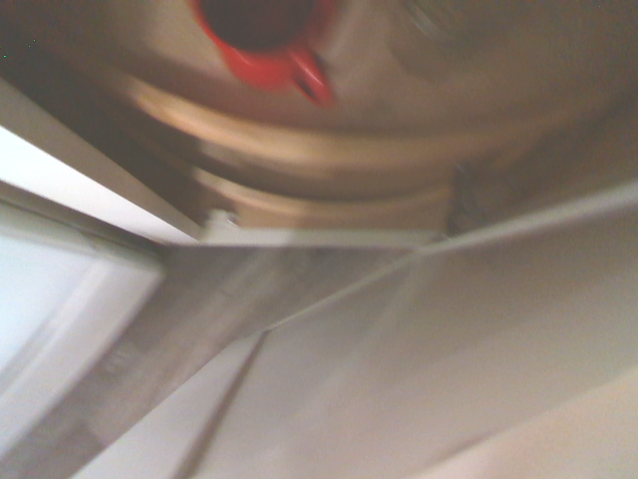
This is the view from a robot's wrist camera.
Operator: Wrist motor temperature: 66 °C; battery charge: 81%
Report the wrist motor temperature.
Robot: 66 °C
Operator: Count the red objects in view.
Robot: One
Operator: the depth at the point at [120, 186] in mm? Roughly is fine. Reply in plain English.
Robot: The distance between the lens and the point at [120, 186] is 407 mm.
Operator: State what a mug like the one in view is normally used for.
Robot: Drinking hot beverages
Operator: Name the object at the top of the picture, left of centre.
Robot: It is a red mug.
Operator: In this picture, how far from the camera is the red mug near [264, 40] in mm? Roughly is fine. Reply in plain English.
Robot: The z-distance from the camera to the red mug near [264, 40] is 454 mm.
